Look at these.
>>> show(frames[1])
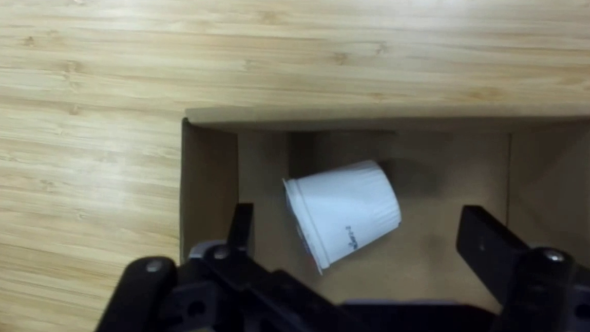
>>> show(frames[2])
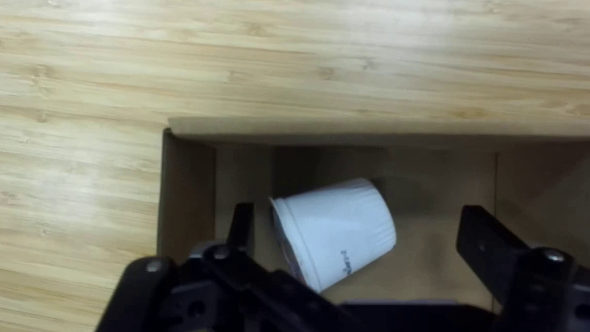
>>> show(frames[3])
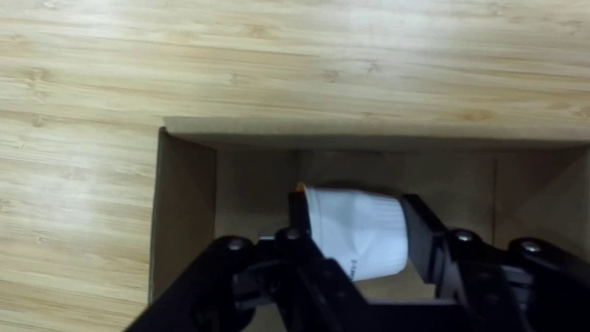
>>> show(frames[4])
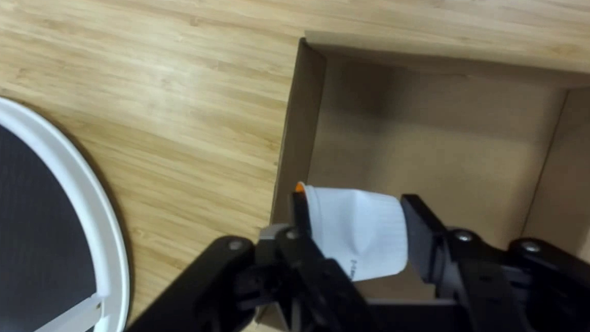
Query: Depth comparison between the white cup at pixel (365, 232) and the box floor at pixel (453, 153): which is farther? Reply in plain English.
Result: Given the white cup at pixel (365, 232) and the box floor at pixel (453, 153), the farther one from the lens is the box floor.
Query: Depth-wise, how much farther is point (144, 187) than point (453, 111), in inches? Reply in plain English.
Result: The distance from the camera to point (144, 187) exceeds that to point (453, 111) by 2.8 inches.
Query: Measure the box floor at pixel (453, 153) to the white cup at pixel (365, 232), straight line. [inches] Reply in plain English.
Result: Measured in 3D, the distance from the box floor at pixel (453, 153) to the white cup at pixel (365, 232) is 4.7 inches.
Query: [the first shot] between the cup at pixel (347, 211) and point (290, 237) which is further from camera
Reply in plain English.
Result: In terms of distance to the camera, between the cup at pixel (347, 211) and point (290, 237) the larger belongs to point (290, 237).
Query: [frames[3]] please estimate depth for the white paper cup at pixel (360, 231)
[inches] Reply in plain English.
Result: The distance from the camera to the white paper cup at pixel (360, 231) is 6.1 inches.
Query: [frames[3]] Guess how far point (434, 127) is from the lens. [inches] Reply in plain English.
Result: The distance between the lens and point (434, 127) is 4.8 inches.
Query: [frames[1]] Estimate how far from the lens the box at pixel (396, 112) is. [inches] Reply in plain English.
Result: Looking through the camera, the box at pixel (396, 112) is about 5.2 inches away.
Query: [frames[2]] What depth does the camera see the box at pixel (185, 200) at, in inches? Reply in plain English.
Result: The distance between the lens and the box at pixel (185, 200) is 6.5 inches.
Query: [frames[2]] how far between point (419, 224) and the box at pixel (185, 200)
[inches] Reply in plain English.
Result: The 3D distance between point (419, 224) and the box at pixel (185, 200) comes to 4.7 inches.
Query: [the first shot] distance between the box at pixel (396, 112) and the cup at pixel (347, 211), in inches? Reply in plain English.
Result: The segment joining the box at pixel (396, 112) and the cup at pixel (347, 211) has a length of 2.1 inches.
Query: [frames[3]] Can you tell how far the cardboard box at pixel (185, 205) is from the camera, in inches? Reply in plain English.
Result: The depth at the cardboard box at pixel (185, 205) is 6.3 inches.
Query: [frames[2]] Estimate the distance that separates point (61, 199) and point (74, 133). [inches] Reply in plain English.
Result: The distance of point (61, 199) from point (74, 133) is about 1.5 inches.
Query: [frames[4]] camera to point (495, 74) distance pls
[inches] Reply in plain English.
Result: Seen from the camera, point (495, 74) lies at a depth of 8.6 inches.
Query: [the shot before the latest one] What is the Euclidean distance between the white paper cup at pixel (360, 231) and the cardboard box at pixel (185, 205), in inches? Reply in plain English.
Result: A string stretched from the white paper cup at pixel (360, 231) to the cardboard box at pixel (185, 205) would measure 2.9 inches.
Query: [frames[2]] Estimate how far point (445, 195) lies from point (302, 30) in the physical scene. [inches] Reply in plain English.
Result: The real-world distance between point (302, 30) and point (445, 195) is approximately 4.5 inches.
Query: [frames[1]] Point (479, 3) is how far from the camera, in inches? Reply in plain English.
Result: The z-distance from the camera to point (479, 3) is 7.6 inches.
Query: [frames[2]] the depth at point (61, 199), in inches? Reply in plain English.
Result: Seen from the camera, point (61, 199) lies at a depth of 8.5 inches.
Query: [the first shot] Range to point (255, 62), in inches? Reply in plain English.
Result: Point (255, 62) sits 8.5 inches from the camera.
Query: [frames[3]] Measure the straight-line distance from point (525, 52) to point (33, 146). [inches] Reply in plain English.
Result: The straight-line distance between point (525, 52) and point (33, 146) is 10.6 inches.
